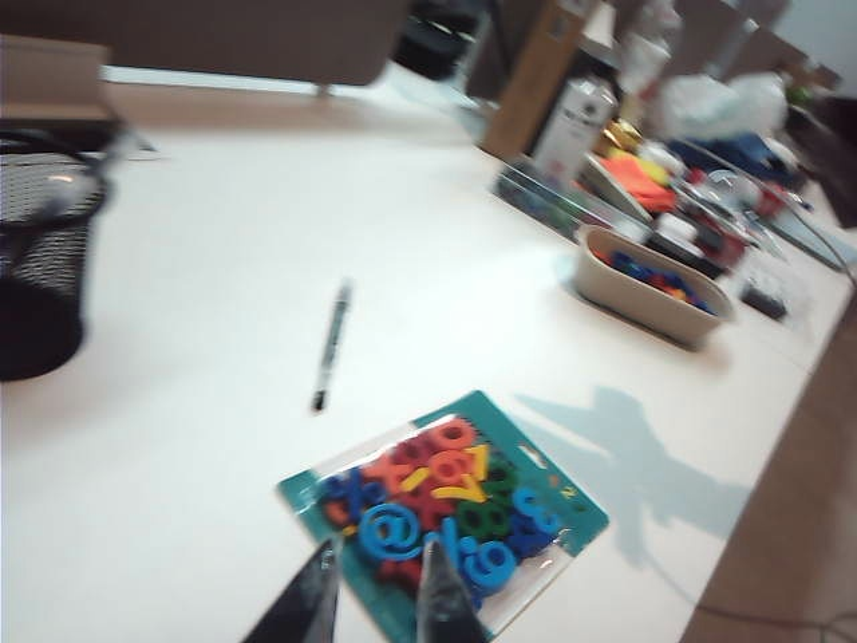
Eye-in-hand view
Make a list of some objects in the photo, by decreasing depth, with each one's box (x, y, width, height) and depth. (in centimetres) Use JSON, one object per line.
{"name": "clear plastic bag", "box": [651, 72, 136, 69], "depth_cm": 147.0}
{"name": "orange cloth", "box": [601, 155, 74, 57], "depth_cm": 100.9}
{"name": "clear plastic bag", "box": [730, 248, 83, 84], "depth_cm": 99.8}
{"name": "cardboard box", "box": [481, 0, 116, 159], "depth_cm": 85.9}
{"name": "clear plastic tray", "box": [493, 158, 158, 84], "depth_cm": 78.9}
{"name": "white bottle", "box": [533, 76, 83, 116], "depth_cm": 78.6}
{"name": "beige plastic container", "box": [573, 225, 161, 121], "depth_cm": 63.6}
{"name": "pen", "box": [312, 280, 40, 131], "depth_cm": 48.4}
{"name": "clear plastic bag", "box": [280, 391, 328, 252], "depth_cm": 36.4}
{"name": "black mesh pen holder", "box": [0, 130, 107, 250], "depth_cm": 33.0}

